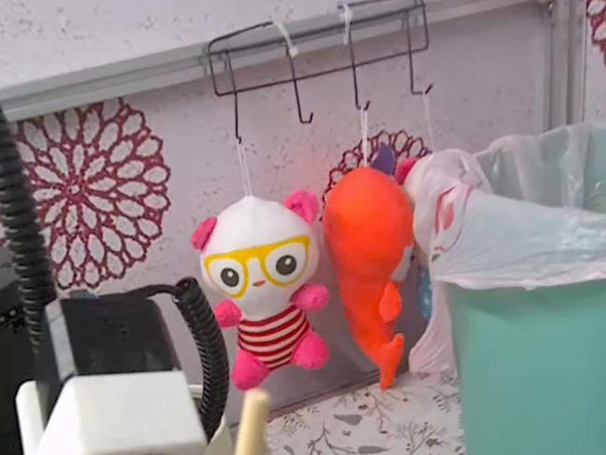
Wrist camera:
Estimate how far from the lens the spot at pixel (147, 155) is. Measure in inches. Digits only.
27.1
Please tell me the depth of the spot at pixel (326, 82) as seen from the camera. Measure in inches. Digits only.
29.1
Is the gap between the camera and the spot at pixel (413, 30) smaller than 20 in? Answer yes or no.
no
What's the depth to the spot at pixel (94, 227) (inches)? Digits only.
26.8
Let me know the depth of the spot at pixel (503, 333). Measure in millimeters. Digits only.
440
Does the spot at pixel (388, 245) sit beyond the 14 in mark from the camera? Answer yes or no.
yes
